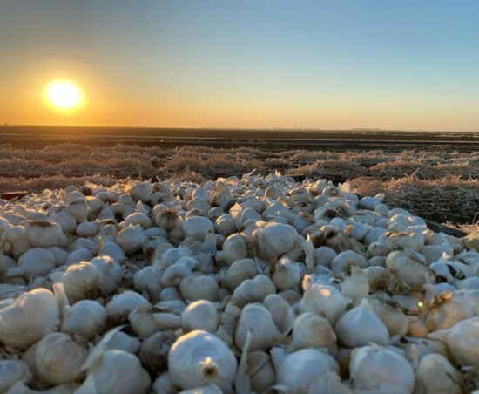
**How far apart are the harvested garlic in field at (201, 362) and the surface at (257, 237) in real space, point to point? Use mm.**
roughly 327 mm

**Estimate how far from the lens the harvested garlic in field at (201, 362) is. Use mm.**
Around 603 mm.

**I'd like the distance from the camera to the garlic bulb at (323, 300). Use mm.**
The depth is 695 mm.

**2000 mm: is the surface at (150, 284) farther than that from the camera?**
no

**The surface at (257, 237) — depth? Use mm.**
I'd say 911 mm.

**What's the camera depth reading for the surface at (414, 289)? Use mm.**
About 798 mm from the camera.

